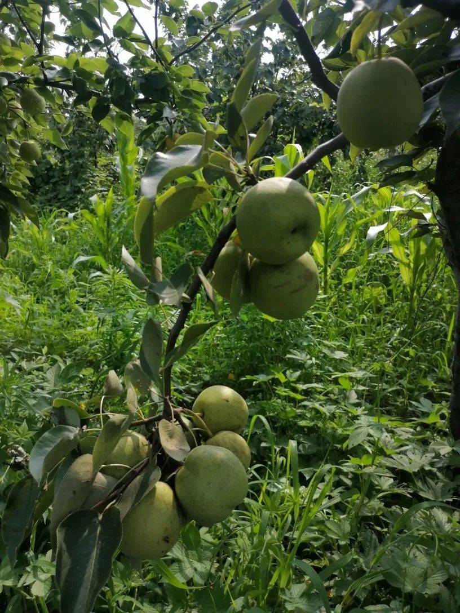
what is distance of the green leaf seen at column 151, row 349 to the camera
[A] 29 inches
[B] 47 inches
A

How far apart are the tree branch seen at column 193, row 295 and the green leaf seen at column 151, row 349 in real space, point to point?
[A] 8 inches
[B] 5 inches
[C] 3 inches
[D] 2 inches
C

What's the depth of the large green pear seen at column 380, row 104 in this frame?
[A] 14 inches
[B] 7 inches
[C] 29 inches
C

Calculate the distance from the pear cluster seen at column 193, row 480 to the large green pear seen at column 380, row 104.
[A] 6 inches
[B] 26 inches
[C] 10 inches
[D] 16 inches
D

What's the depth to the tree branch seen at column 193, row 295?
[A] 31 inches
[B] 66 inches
A

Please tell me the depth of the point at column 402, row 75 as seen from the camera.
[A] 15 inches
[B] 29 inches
B

